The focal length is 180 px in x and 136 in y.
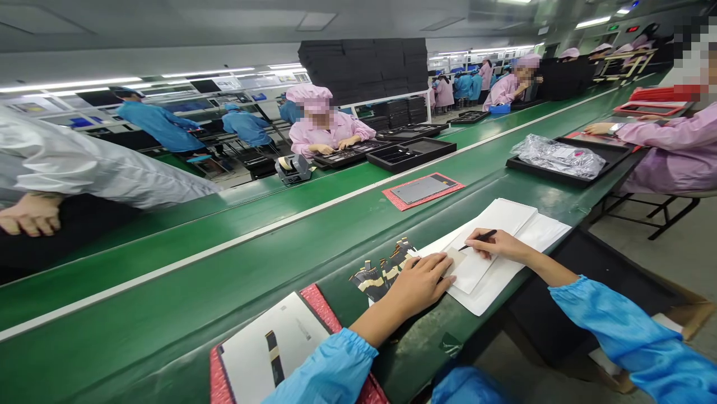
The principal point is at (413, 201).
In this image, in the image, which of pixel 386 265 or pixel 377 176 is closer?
pixel 386 265

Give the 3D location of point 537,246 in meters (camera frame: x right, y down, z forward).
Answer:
(0.305, 0.148, 0.431)

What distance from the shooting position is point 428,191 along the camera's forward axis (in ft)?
2.199

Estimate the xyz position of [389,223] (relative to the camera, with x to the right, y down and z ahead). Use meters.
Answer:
(-0.079, 0.094, 0.554)

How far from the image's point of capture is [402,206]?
2.037 ft

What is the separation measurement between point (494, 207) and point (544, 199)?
0.583 ft

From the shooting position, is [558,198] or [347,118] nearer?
[558,198]

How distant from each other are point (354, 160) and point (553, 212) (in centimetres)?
96.8

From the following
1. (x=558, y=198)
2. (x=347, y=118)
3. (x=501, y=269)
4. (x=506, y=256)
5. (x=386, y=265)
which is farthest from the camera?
(x=347, y=118)

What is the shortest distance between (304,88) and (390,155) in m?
0.602

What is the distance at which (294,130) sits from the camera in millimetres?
1113

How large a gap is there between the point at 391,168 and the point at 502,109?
1445 mm

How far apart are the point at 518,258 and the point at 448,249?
147 millimetres

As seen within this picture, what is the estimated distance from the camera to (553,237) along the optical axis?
446 millimetres

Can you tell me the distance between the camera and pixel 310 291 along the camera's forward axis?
38.9 cm

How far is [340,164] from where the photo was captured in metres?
0.976

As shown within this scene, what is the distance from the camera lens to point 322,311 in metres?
0.352

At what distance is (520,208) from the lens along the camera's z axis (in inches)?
20.52

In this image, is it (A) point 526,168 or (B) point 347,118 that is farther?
(B) point 347,118

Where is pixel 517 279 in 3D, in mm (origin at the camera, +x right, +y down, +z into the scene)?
(220, 222, 370)

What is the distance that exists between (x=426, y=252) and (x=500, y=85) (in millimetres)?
2223

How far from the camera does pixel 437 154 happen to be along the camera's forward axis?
3.028 feet

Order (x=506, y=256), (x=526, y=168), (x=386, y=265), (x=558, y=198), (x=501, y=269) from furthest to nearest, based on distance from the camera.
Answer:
(x=526, y=168), (x=558, y=198), (x=386, y=265), (x=501, y=269), (x=506, y=256)
